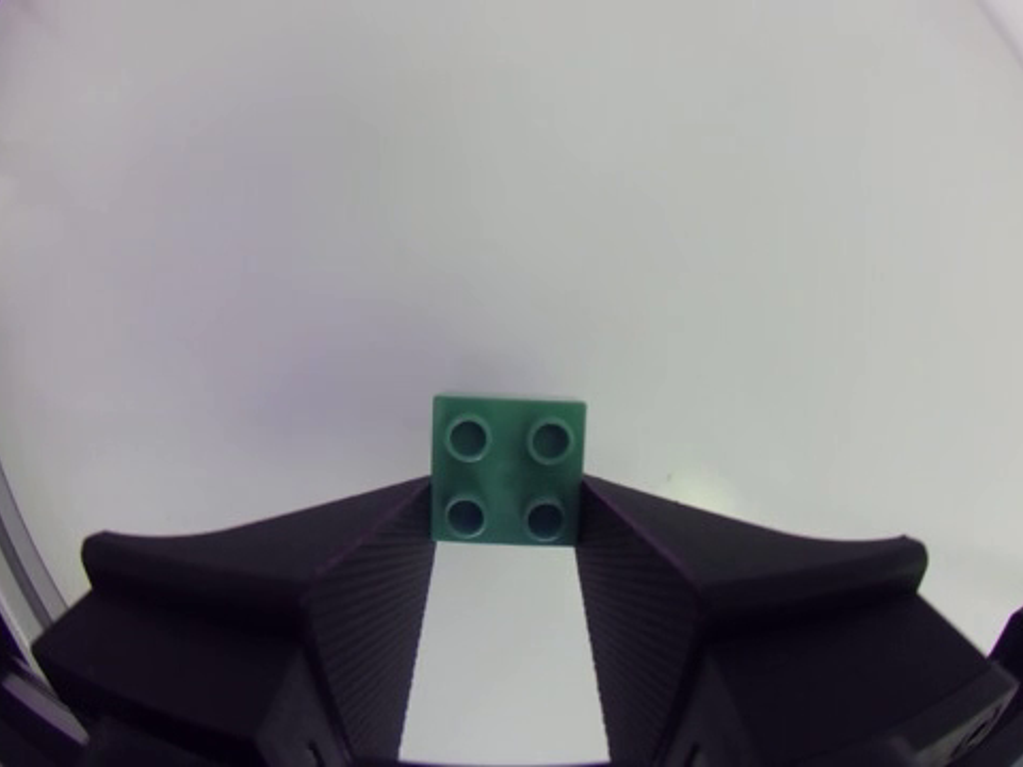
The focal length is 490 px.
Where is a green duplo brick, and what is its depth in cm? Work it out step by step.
Position in the image: (512, 471)
Edge pixels: (430, 467), (582, 474)
Apparent size = sqrt((582 - 430)^2 + (474 - 467)^2) = 152 px
Actual size ≈ 3.2 cm
Depth = focal length * actual size / apparent size = 490 * 3.2 / 152 = 10.3 cm
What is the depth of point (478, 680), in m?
0.15
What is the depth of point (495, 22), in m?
0.17
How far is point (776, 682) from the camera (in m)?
0.03
